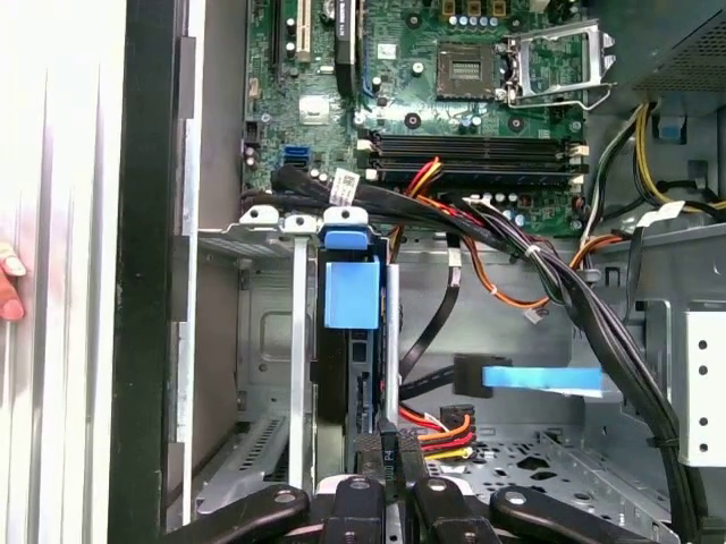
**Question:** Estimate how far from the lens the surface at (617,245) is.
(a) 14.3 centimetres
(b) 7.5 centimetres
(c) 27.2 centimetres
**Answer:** c

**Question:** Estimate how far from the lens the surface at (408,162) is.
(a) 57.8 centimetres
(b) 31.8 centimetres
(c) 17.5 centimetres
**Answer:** b

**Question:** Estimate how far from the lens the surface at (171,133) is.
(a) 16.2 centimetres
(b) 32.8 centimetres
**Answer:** a

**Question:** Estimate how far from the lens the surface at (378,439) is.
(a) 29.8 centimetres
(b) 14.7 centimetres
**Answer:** b

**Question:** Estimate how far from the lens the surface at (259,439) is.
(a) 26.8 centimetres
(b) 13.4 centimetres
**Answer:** a

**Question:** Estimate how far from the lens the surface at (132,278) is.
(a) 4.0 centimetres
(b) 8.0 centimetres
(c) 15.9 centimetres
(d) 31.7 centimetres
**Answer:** c

